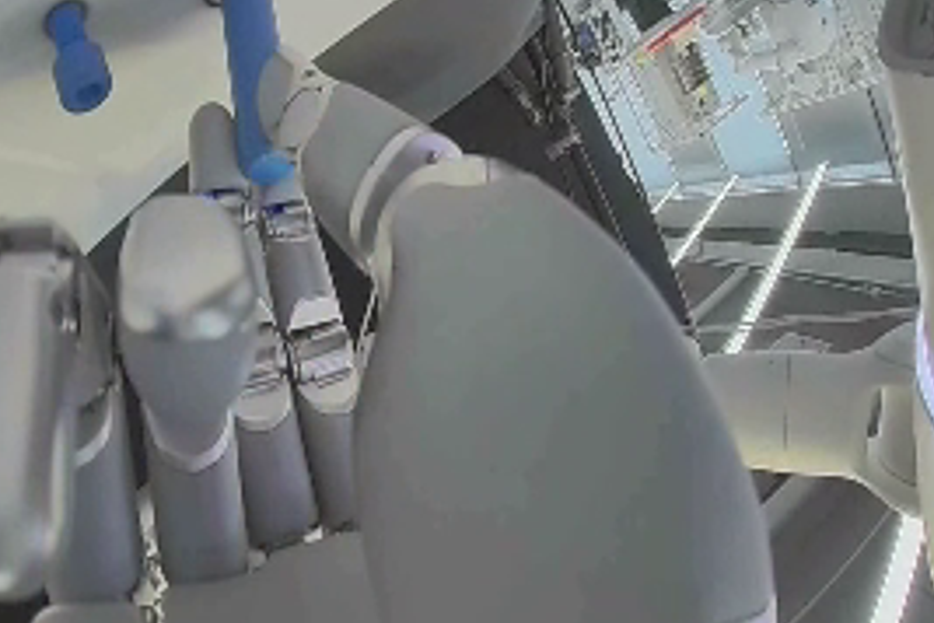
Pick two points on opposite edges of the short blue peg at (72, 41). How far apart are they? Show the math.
Real size ≈ 2.3 cm
Endpoints: (63, 2), (90, 111)
Size in the image = √((90 - 63)² + (111 - 2)²) = 112 px
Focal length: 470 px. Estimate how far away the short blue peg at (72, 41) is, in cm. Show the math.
Distance from the camera = focal length · real size / size in the image = 470 · 2.3 / 112 = 9.7 cm
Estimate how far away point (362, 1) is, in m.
0.211
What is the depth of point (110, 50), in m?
0.117
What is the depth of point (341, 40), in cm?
23.4
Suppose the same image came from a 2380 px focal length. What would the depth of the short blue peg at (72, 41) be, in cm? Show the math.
Distance from the camera = focal length · real size / size in the image = 2380 · 2.3 / 112 = 48.9 cm
